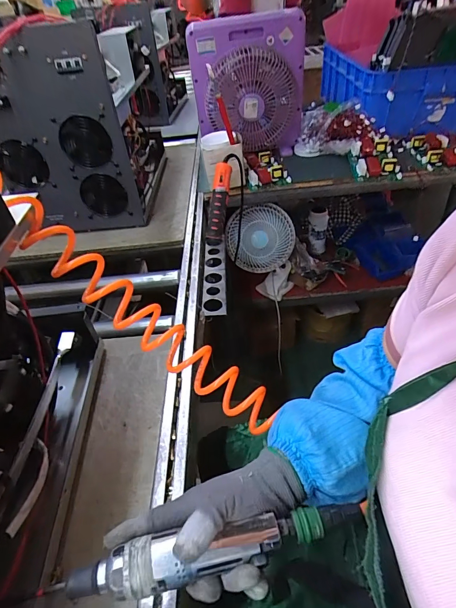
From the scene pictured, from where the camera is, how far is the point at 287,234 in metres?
1.065

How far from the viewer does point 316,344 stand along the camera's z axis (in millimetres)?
1431

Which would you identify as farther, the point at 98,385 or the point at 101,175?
the point at 101,175

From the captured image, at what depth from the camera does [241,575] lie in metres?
0.284

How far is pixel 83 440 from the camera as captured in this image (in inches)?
20.30

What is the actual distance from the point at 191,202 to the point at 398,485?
877mm

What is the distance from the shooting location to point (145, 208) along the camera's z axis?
959mm

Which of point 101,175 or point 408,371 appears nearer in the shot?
point 408,371

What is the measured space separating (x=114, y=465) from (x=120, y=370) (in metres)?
0.155

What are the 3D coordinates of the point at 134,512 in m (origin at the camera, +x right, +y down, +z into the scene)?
(-0.114, 0.254, 0.430)

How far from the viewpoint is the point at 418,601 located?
22.0 centimetres

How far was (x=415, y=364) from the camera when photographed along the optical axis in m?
0.264

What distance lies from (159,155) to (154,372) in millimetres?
845

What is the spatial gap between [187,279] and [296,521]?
1.738 ft

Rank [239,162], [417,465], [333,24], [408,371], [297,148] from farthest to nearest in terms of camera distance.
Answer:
1. [333,24]
2. [297,148]
3. [239,162]
4. [408,371]
5. [417,465]

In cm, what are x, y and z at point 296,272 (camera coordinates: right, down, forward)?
(23.9, -10.8, 122.5)

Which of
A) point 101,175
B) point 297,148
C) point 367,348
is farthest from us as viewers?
point 297,148

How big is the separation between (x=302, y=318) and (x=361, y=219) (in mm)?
447

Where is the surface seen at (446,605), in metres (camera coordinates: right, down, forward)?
(0.127, 0.174, 0.205)

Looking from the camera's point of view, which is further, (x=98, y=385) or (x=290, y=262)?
(x=290, y=262)

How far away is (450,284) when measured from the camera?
244 mm

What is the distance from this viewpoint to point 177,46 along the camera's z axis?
1458mm

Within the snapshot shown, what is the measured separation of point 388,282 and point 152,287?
2.712ft
